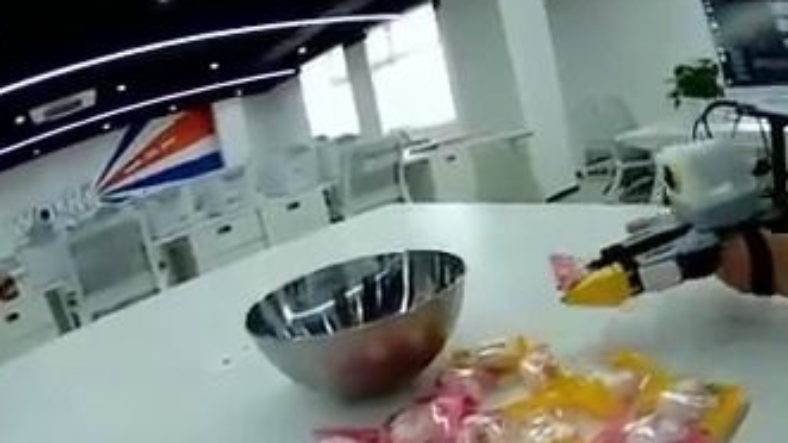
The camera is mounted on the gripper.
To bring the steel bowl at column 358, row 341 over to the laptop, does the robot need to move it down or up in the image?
Up.
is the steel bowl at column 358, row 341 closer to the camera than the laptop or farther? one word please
Closer.
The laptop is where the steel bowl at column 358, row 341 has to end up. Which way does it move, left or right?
Right.
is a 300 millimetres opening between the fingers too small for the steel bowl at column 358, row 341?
No.
